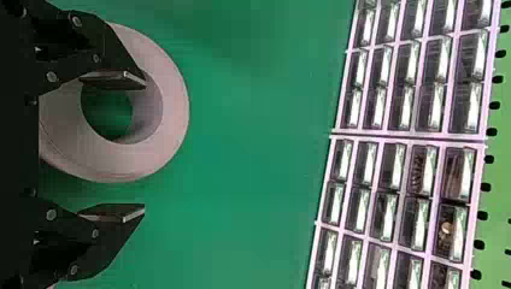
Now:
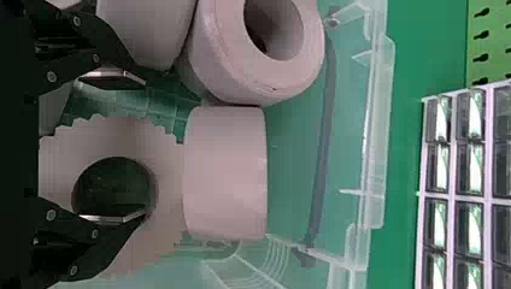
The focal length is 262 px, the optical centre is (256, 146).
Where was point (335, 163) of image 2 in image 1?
out of view
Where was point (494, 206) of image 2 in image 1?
[401, 45]
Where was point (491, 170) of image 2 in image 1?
[402, 20]
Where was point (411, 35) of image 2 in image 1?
out of view
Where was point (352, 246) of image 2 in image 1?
out of view
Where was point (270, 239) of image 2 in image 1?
out of view
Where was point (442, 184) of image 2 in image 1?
[367, 39]
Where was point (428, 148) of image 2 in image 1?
[359, 14]
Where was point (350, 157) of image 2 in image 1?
out of view
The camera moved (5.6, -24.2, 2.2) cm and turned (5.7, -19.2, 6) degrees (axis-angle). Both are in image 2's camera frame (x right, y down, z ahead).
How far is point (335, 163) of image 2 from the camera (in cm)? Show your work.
Match in image 1: out of view, so can't triangulate
Depth ≈ 17.9 cm
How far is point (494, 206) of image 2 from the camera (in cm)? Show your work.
Match in image 1: (401, 45)
Lens distortion: small
Corrected for the turn = (401, 45) rotated by (-5.7, 19.2, -6) degrees = (523, 26)
Shift in y = 26 - 206 = -180 px
Pixels from centre = 26 - 146 = -120 px
Depth = (focal length × move down - pixels from centre × move ahead) / shift = (262 × (-24.2) - (-120) × 2.2) / (-180) = (-6340.4 - (-264)) / (-180) = -6076.4 / (-180) = 33.8 cm
